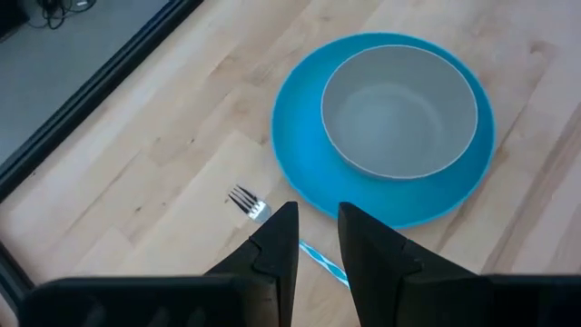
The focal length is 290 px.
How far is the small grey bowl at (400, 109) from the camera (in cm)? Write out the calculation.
True span ≈ 15.0 cm
Edges: (399, 45), (399, 178)
Apparent span = 178 − 45 = 133 px
Distance from the camera = focal length × true span / apparent span = 290 × 15.0 / 133 = 32.7 cm
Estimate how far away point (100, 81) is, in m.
0.44
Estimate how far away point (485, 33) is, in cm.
39.2
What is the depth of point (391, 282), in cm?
6.2
